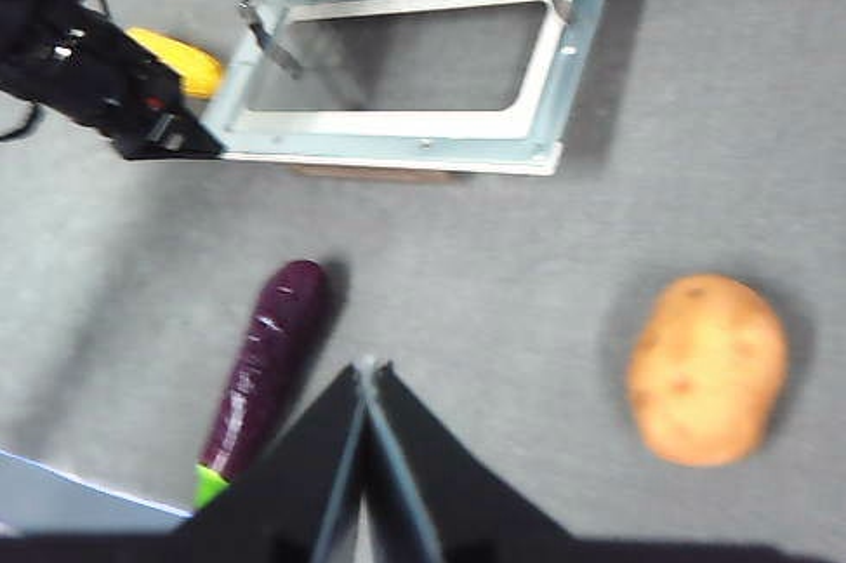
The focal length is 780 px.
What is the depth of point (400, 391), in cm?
11.5
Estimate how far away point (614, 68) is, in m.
0.505
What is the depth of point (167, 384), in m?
0.571
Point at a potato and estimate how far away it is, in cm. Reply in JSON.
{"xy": [706, 369], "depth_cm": 35.2}
